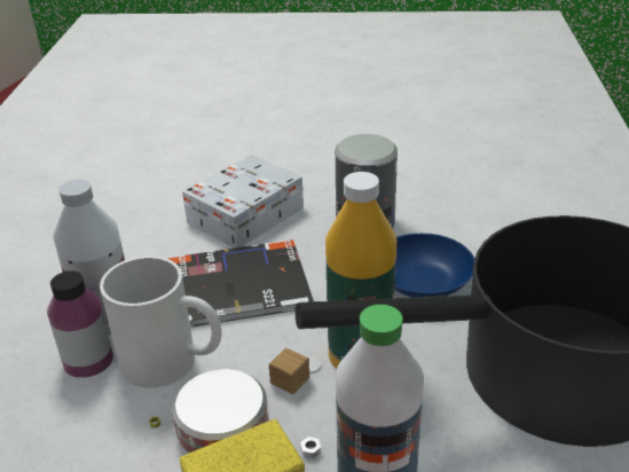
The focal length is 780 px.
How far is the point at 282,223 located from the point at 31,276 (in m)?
0.306

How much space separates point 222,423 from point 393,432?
172 mm

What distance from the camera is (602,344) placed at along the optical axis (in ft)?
2.557

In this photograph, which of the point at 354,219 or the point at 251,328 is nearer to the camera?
the point at 354,219

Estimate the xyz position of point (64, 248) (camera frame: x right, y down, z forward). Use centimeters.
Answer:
(-24.3, 1.2, 75.8)

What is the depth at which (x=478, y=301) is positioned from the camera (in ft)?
2.192

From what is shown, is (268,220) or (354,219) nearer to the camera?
(354,219)

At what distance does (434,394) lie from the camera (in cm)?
73.5

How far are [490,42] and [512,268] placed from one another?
0.796 meters

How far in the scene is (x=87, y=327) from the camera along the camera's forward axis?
0.739m

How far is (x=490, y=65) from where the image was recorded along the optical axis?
1382 mm

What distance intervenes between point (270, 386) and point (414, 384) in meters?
0.227

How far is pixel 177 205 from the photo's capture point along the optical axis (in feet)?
3.376

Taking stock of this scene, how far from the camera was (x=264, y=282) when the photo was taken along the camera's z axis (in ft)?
2.857

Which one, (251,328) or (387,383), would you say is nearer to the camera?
(387,383)

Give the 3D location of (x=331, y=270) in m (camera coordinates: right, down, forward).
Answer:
(0.016, 0.032, 0.703)

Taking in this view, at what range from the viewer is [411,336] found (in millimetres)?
804
